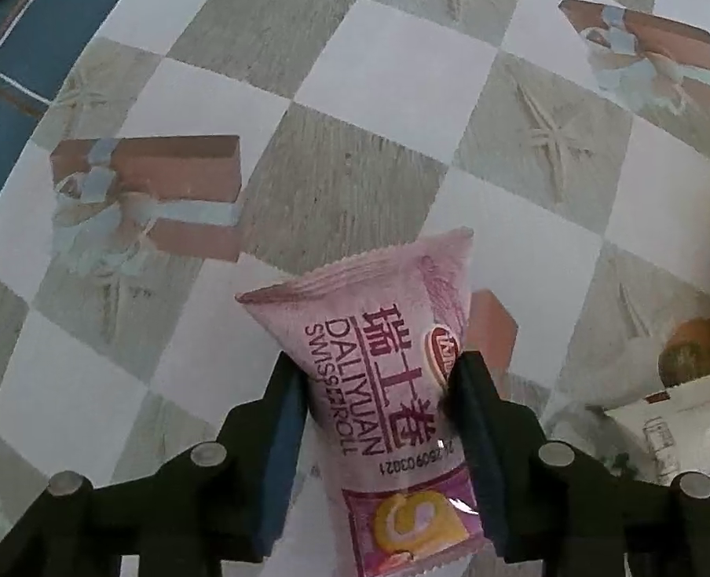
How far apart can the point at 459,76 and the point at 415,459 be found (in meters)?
0.15

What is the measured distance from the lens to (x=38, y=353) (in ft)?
0.55

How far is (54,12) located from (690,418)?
351 mm

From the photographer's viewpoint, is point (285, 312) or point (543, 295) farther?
point (543, 295)

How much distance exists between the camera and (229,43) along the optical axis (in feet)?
0.60

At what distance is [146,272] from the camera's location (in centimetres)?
17.2

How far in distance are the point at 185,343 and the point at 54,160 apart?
0.11m

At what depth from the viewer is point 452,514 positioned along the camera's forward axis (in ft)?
0.38

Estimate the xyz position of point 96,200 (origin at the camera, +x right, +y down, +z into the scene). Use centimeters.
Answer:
(-10.8, -3.4, 17.7)

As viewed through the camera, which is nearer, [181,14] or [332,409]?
[332,409]

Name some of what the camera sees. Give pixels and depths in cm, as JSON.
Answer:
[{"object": "pink Swiss roll packet", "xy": [390, 393], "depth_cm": 10.9}]

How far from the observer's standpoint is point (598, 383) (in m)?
0.16

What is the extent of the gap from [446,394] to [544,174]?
105 mm

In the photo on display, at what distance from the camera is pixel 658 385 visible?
0.16 m

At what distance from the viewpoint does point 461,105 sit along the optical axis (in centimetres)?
17.6

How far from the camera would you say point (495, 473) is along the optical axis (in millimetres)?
79

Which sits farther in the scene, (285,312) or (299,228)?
(299,228)

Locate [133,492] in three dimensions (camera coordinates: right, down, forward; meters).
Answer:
(-0.039, 0.037, 0.074)
